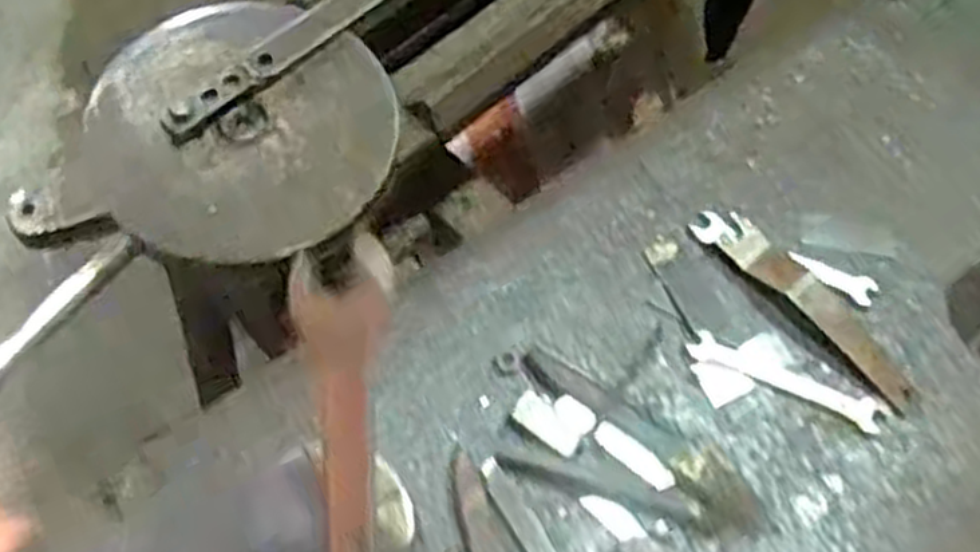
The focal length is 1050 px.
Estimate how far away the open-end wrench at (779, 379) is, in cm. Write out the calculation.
Edges: (688, 341), (885, 417)
Physical span across the line of sight ≈ 12.2 cm
Span in pixels = √((885 − 688)² + (417 − 341)²) = 211 px
Depth = focal length × physical span ÷ span in pixels = 1050 × 12.2 ÷ 211 = 60.7 cm
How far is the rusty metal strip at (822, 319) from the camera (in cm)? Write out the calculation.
Edges: (725, 226), (914, 395)
Physical span across the line of sight ≈ 15.1 cm
Span in pixels = √((914 − 725)² + (395 − 226)²) = 254 px
Depth = focal length × physical span ÷ span in pixels = 1050 × 15.1 ÷ 254 = 62.4 cm
